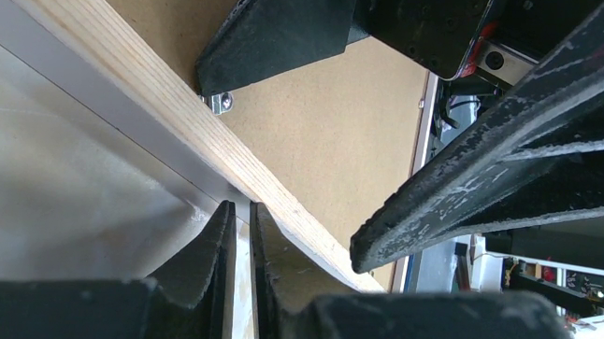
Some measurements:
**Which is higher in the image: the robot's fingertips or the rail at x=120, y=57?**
the rail at x=120, y=57

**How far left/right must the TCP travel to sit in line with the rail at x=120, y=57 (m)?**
0.028 left

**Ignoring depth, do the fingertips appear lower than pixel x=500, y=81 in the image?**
yes

